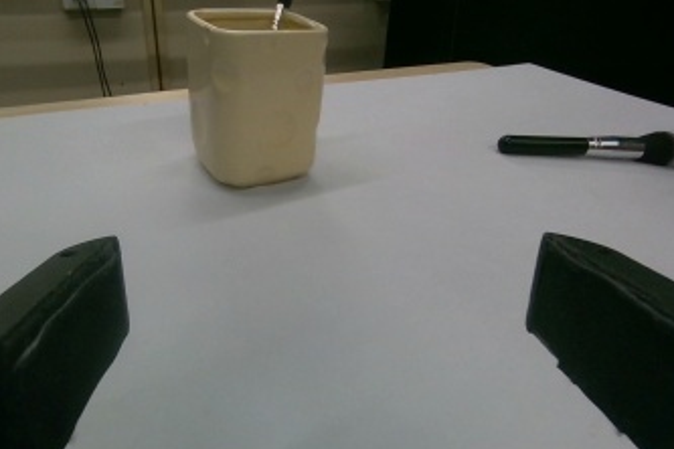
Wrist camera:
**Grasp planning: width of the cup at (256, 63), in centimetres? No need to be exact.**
9 cm

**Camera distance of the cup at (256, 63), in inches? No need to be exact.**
11 in

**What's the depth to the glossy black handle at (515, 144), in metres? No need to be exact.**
0.40 m

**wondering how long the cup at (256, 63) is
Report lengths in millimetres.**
134 mm

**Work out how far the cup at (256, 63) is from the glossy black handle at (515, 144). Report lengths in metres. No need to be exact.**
0.26 m

